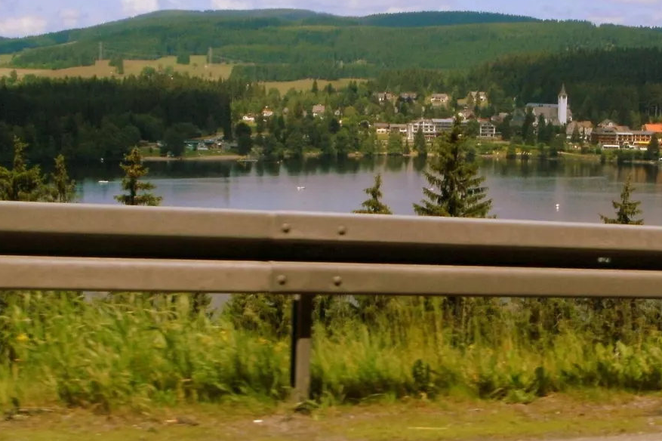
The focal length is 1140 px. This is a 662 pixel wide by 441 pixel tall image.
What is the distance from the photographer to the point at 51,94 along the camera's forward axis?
1514 inches

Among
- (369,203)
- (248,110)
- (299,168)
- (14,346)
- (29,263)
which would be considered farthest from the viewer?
(248,110)

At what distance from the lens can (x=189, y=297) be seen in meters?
6.10

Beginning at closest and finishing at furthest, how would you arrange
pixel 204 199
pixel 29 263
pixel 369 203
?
pixel 29 263 < pixel 204 199 < pixel 369 203

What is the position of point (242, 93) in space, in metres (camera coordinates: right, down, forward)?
(-4.67, -6.73, 60.23)

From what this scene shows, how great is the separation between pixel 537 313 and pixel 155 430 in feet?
10.1

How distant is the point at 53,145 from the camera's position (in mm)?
29166

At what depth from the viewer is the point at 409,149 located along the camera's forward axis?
49.2m

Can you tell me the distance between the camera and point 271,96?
6634cm

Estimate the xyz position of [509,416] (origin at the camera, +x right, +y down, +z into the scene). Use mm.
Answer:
(814, 891, 5152)

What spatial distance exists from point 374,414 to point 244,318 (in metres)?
1.48

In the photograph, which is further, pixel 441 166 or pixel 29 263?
pixel 441 166

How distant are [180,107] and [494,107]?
45.8 m

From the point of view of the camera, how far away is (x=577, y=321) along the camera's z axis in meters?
7.23

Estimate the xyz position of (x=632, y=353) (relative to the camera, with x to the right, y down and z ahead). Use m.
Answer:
(1.64, 0.72, 6.15)

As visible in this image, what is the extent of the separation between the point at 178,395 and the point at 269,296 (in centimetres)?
62

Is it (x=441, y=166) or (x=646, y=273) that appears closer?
(x=646, y=273)

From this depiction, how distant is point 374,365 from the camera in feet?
18.3

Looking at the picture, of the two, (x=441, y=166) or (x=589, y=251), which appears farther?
(x=441, y=166)

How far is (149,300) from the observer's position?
242 inches

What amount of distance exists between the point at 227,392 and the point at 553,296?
1.56 meters

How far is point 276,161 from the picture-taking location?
1389 inches

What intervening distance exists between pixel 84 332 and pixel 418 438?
1.87 metres
